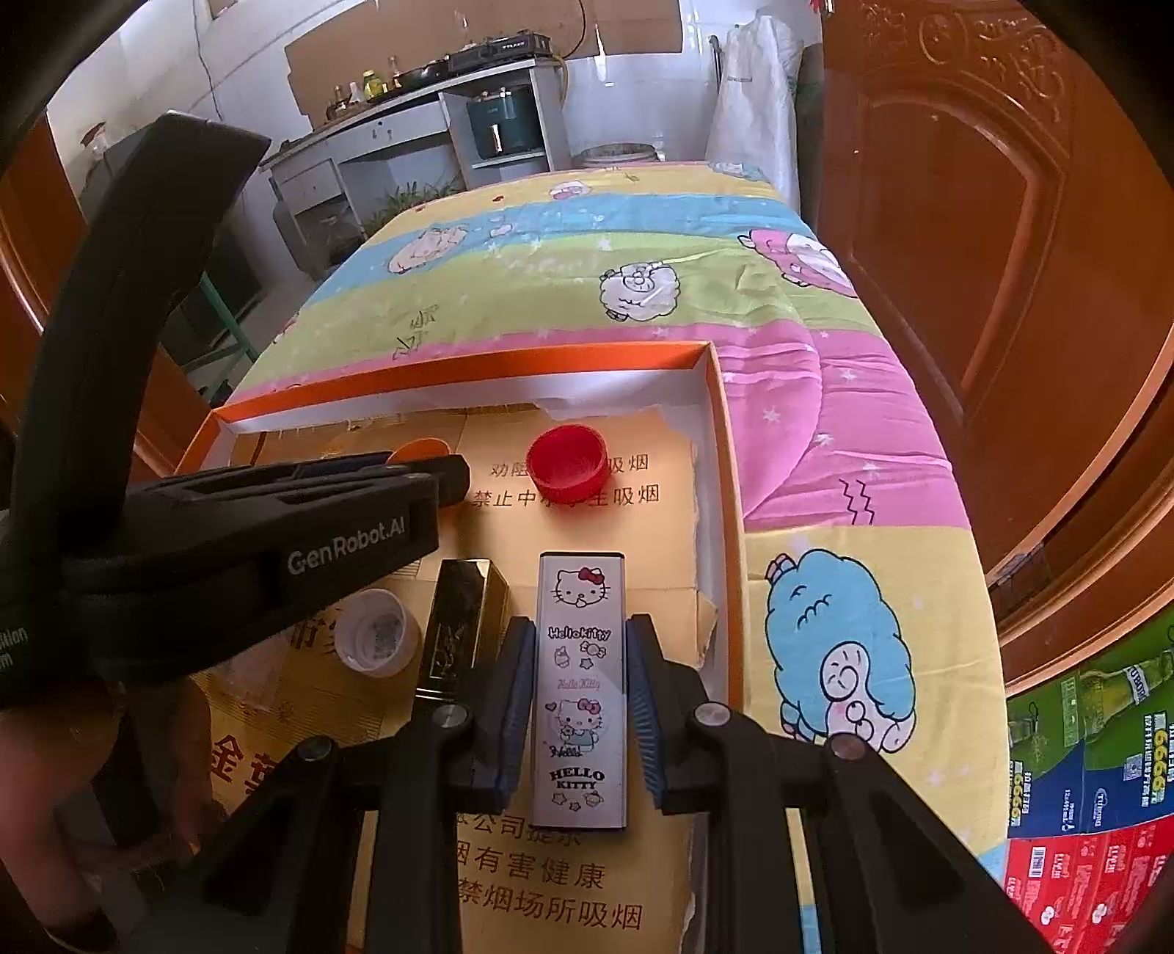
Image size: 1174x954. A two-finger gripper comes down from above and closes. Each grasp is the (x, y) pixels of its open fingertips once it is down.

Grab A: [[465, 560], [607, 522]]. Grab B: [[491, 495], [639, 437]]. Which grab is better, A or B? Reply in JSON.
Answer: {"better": "B", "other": "misses"}

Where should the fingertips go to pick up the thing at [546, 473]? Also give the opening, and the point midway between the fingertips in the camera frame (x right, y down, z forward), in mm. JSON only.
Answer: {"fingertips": [[506, 491], [635, 454]], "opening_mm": 52, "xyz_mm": [-5, -15, 172]}

